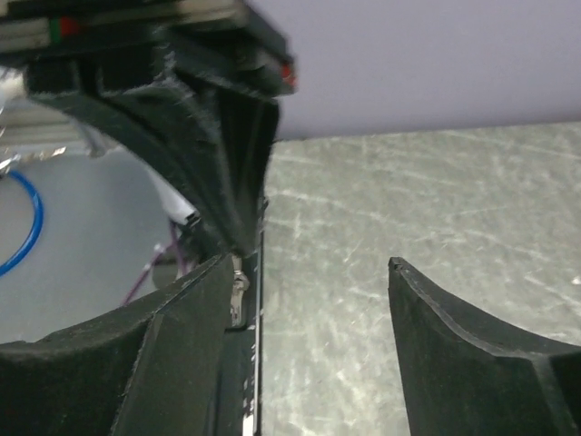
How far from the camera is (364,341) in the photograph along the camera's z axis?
491 mm

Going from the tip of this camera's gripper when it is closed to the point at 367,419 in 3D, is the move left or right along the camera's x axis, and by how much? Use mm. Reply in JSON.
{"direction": "right", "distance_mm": 80}

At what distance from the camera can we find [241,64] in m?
0.149

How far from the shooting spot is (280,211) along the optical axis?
0.629 metres

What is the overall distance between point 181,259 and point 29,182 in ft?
1.299

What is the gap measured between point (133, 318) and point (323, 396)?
420 millimetres

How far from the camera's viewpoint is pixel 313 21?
58.8 centimetres

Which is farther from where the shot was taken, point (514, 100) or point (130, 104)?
point (514, 100)

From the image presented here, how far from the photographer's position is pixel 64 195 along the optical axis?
2.242 ft

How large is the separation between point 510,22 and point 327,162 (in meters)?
0.365

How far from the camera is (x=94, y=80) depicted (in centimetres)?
12.3

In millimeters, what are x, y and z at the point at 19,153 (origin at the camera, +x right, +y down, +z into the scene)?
(-489, -116, 751)

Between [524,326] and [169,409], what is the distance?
1.694 ft

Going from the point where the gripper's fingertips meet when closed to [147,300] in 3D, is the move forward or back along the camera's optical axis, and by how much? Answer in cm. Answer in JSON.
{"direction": "back", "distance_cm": 4.6}

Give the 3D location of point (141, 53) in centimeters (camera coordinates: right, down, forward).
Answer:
(-4.2, -4.6, 11.3)

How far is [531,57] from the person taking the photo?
0.635 metres

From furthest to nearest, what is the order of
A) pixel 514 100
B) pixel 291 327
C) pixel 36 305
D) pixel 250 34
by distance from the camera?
1. pixel 514 100
2. pixel 36 305
3. pixel 291 327
4. pixel 250 34

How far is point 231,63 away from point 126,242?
1.730 ft

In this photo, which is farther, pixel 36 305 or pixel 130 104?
pixel 36 305

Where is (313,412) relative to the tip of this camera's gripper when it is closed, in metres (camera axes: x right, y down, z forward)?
(0.020, 0.204, 0.299)

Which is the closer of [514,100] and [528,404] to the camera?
[528,404]

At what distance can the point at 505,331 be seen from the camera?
76 mm

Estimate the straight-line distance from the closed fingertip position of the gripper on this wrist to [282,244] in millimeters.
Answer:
442

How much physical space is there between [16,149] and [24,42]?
2.554 feet

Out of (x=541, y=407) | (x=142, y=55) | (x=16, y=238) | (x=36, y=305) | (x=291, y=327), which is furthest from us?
(x=16, y=238)

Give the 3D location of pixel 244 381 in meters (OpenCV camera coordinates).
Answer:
(-0.054, 0.196, 0.476)

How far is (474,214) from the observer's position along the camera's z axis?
593 mm
